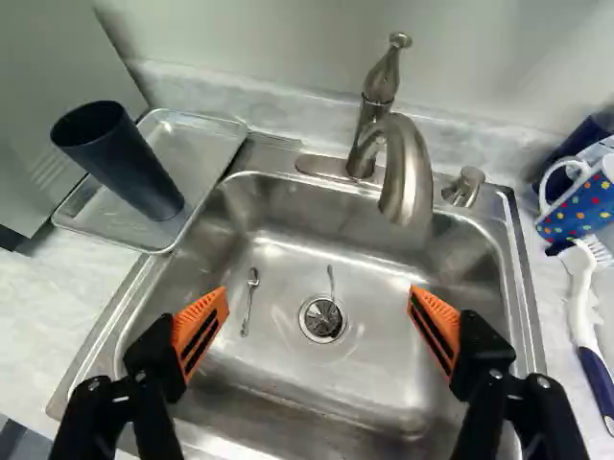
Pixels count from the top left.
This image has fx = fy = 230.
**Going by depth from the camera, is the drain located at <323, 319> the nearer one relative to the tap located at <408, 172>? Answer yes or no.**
No

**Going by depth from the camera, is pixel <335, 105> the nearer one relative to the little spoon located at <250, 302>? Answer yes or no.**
Yes

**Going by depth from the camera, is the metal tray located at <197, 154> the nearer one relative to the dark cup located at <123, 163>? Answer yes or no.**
No

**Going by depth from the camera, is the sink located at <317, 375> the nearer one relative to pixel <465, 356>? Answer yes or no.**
No

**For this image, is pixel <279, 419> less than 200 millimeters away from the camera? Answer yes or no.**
No

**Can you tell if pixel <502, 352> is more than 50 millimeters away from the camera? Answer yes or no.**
Yes

